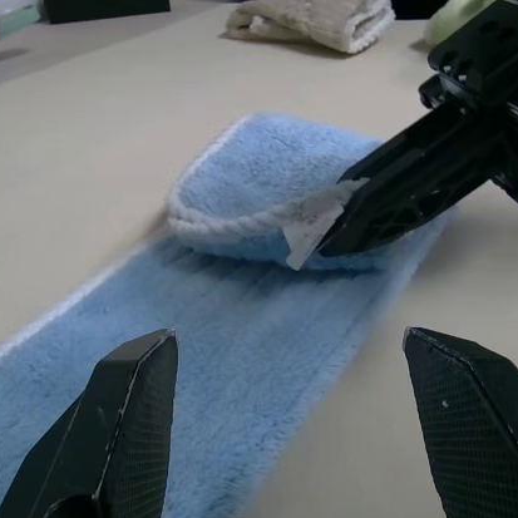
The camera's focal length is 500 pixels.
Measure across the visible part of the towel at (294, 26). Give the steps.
Physical size: about 17.5 cm
Edges: (226, 26), (386, 26)
Apparent size = 386 - 226 = 160 px
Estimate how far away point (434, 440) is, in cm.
9.0
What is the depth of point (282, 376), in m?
0.171
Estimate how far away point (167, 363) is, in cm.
10.0
